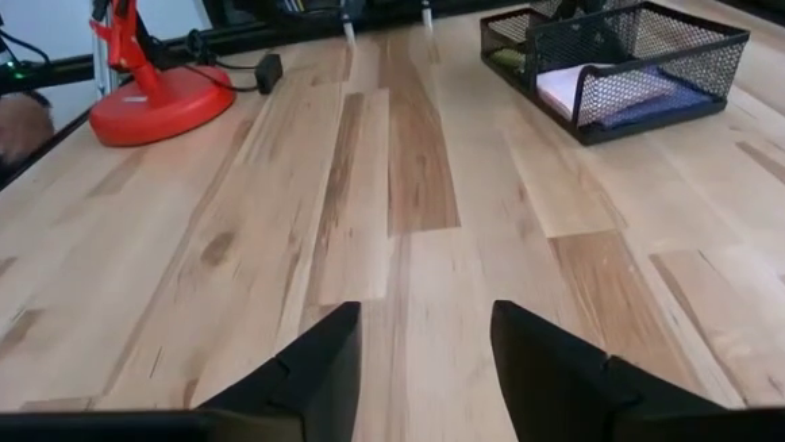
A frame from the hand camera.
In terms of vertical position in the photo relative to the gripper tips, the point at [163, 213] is further up.
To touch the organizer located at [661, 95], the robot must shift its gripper 17.7 cm to the right, 4.6 cm up and 22.8 cm forward.
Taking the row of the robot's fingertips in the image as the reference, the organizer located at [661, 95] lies above it.
